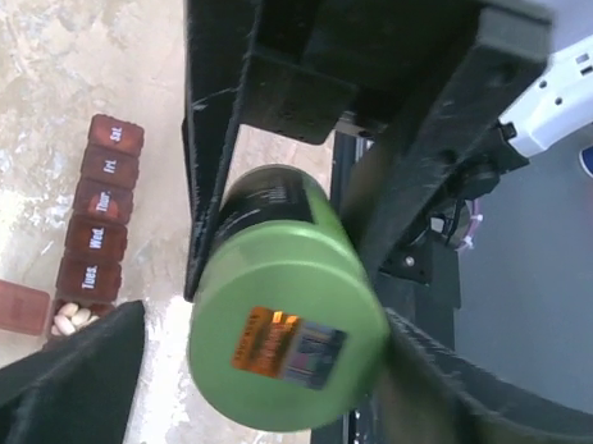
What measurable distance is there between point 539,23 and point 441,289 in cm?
40.8

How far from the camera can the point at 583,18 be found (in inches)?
25.53

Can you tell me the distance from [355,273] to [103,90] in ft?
1.171

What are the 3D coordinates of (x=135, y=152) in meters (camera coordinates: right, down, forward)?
(-0.123, -0.053, 0.378)

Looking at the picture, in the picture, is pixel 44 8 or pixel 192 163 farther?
pixel 44 8

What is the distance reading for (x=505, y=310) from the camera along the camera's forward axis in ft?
1.812

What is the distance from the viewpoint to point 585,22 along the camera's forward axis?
25.55 inches

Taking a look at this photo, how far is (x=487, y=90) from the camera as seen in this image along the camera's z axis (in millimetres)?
141

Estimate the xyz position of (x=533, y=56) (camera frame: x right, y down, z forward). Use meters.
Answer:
(0.061, -0.043, 0.130)

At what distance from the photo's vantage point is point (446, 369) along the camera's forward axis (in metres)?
0.095

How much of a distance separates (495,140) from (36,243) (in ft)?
1.162

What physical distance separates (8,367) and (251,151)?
38.4cm

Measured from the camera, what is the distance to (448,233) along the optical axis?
1.755ft

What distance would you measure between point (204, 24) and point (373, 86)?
0.208ft

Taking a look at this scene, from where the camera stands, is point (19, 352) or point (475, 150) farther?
point (475, 150)

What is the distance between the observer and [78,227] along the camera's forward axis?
335mm

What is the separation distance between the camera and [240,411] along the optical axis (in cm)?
12.6

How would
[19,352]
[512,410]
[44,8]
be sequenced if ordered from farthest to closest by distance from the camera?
[44,8] > [19,352] > [512,410]

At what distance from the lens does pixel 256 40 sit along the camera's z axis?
16.9 cm

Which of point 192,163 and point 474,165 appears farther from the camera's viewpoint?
point 474,165

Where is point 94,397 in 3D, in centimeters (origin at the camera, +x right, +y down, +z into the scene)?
(-4.4, 3.8, 10.5)

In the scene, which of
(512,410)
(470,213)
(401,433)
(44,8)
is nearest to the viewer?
(512,410)

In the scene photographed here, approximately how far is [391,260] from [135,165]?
25.5 cm
